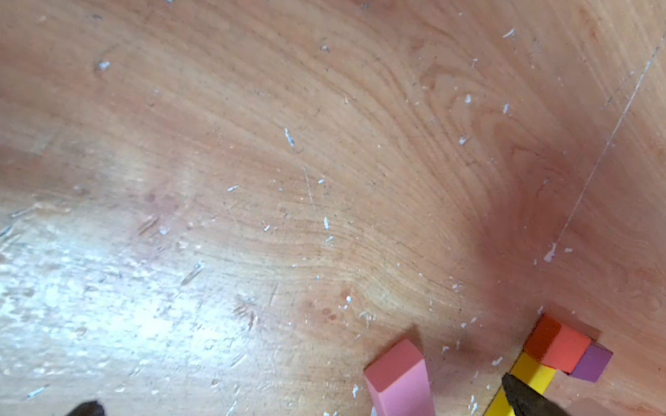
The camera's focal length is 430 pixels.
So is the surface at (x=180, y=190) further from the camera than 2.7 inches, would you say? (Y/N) Y
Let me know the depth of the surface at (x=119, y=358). ~5.7 inches
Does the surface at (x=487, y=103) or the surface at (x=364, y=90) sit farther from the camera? The surface at (x=487, y=103)
